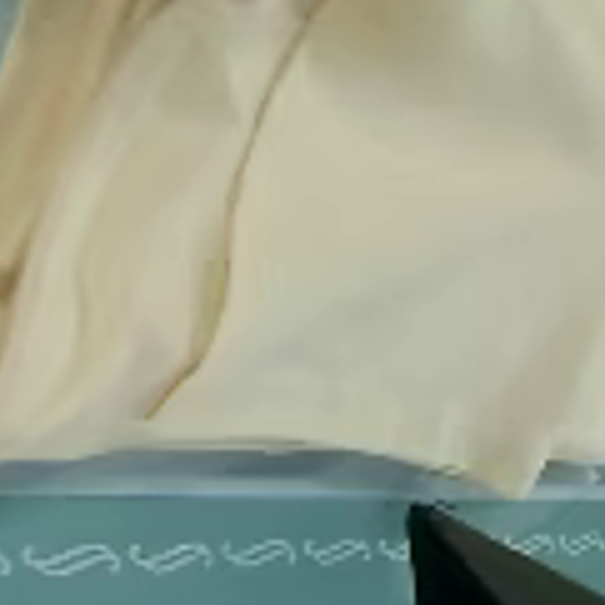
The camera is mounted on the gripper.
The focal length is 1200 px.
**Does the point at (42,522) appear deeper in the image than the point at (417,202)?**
No

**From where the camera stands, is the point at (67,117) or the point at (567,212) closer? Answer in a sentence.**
Between the point at (67,117) and the point at (567,212), the lens is nearest to the point at (67,117).

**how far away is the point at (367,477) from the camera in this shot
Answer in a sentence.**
The z-distance from the camera to the point at (367,477) is 39 centimeters.

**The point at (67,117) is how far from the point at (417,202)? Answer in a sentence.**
The actual distance between the point at (417,202) and the point at (67,117) is close to 13 centimeters.

